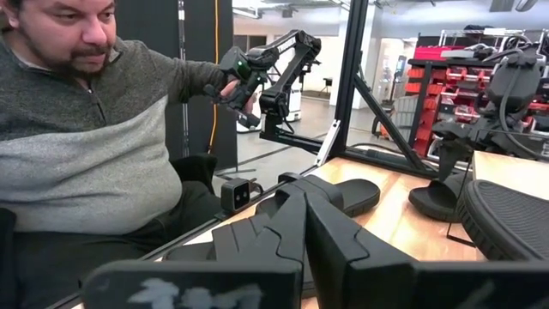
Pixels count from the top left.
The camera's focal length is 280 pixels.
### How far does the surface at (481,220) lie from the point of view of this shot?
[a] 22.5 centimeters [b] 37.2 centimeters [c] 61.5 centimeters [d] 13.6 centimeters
[d]

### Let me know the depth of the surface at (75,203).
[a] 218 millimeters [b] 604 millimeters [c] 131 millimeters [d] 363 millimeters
[b]

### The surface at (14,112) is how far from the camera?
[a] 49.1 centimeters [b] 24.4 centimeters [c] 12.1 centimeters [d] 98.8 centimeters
[a]

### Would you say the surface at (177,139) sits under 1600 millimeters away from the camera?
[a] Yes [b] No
[b]

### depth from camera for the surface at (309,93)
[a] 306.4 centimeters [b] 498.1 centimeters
[b]

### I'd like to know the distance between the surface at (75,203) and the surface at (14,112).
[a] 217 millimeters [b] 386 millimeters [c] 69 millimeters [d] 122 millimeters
[a]

